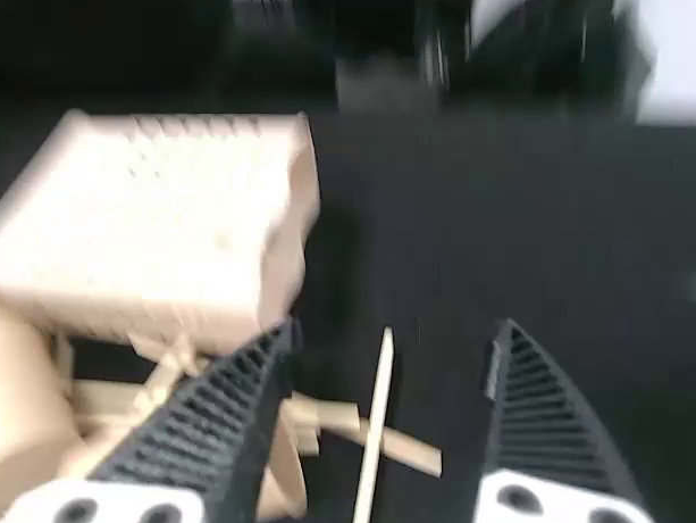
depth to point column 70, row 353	12.0 inches
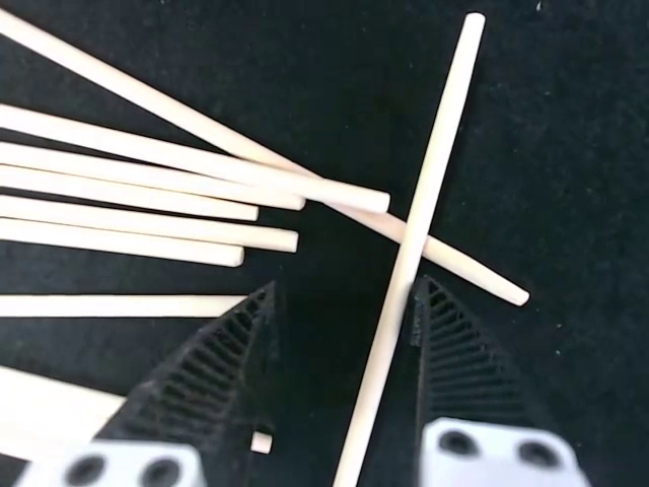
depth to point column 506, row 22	4.9 inches
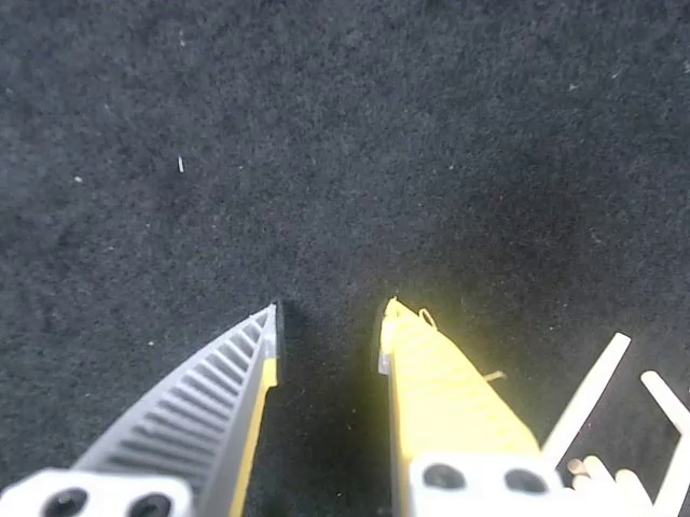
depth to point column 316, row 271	5.0 inches
